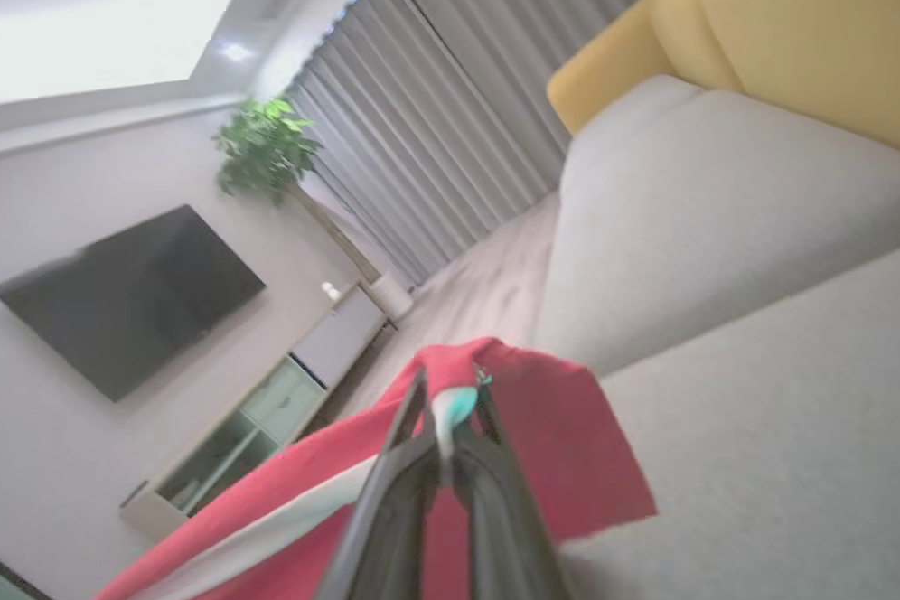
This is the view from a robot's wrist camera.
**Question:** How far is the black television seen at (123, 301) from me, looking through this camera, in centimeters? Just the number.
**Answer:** 230.3

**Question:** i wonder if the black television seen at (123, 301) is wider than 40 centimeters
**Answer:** Yes

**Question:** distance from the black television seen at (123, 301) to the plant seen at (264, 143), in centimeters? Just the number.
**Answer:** 164.3

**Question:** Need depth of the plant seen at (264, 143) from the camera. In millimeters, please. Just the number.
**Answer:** 3284

